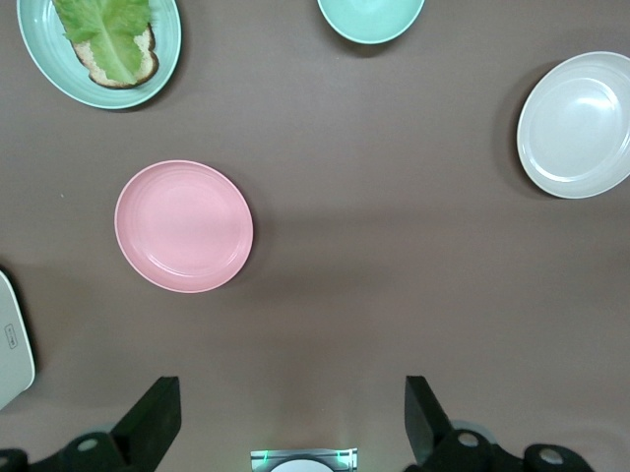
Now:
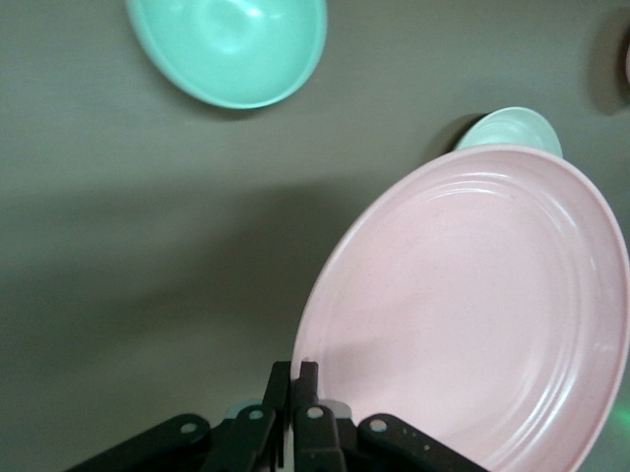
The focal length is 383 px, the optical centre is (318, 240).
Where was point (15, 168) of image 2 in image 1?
[242, 79]
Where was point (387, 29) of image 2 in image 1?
out of view
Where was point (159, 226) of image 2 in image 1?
[310, 122]
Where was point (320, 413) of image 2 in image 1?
on the gripper
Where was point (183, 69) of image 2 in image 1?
[336, 20]
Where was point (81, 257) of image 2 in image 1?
[266, 134]
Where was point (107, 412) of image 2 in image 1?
[265, 236]
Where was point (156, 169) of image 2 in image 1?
[313, 85]
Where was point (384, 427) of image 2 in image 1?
on the gripper
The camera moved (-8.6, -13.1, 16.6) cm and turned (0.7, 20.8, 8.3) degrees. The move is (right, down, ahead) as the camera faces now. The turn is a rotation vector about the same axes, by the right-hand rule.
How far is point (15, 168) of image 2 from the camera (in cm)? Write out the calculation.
Match in image 1: (242, 79)
Lens distortion: small
Without the rotation = (242, 79) rotated by (-0.7, -20.8, -8.3) degrees = (52, 84)
Parallax in y = 84 - 168 = -84 px
Pixels from centre = 84 - 240 = -156 px
Depth = (focal length · move down - pixels from centre · move ahead) / parallax = (383 · (-13.1) - (-156) · 16.6) / (-84) = (-5017.3 - (-2589.6)) / (-84) = -2427.7 / (-84) = 28.9 cm
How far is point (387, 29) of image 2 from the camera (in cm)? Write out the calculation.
Match in image 1: out of view, so can't triangulate
Estimated depth ≈ 37.4 cm
